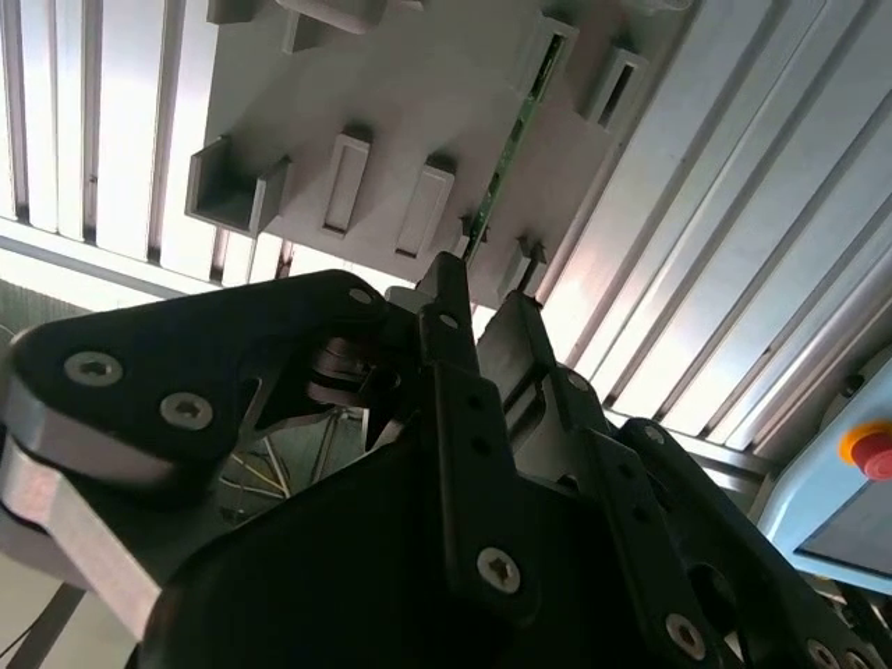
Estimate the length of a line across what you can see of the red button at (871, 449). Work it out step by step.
Actual span ≈ 2.8 cm
Opposite edges: (871, 434), (871, 478)
Apparent span = 478 - 434 = 44 px
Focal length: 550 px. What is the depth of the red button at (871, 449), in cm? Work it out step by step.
Distance from the camera = focal length · actual span / apparent span = 550 · 2.8 / 44 = 35.0 cm
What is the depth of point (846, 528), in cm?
39.6
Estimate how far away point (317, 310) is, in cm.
10.4
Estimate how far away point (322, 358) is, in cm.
10.9
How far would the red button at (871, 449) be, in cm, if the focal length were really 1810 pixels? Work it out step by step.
Distance from the camera = focal length · actual span / apparent span = 1810 · 2.8 / 44 = 115.2 cm
